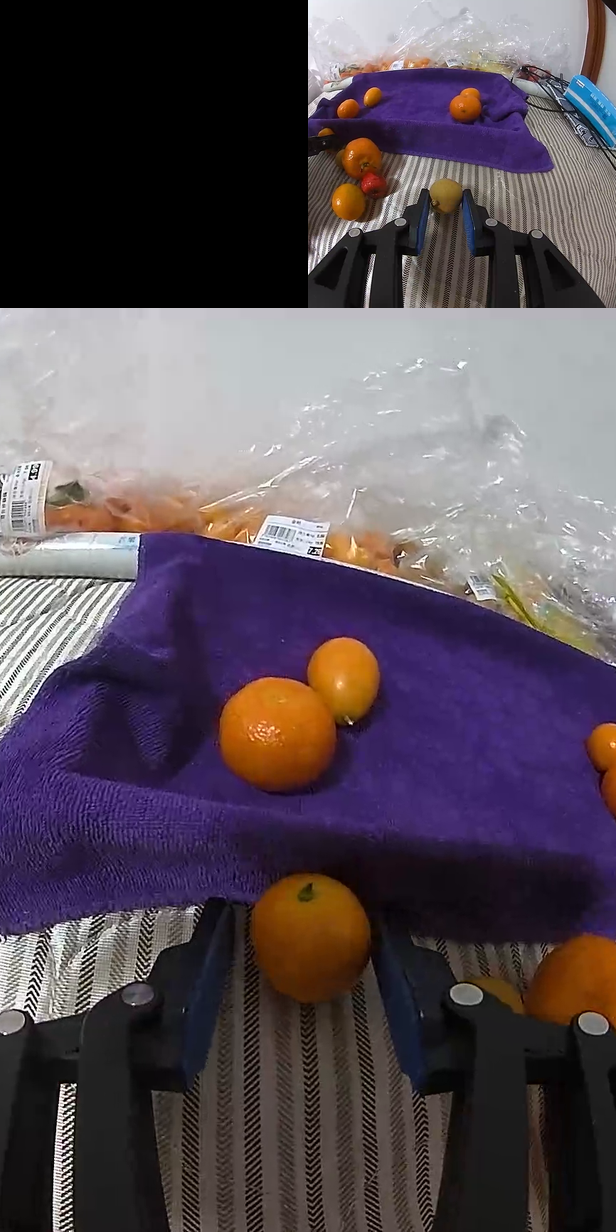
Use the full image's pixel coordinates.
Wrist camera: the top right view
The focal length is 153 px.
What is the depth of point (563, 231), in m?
0.101
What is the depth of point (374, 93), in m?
0.238
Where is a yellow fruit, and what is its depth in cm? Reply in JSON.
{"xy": [445, 195], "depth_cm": 10.6}
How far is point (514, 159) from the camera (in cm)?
14.7
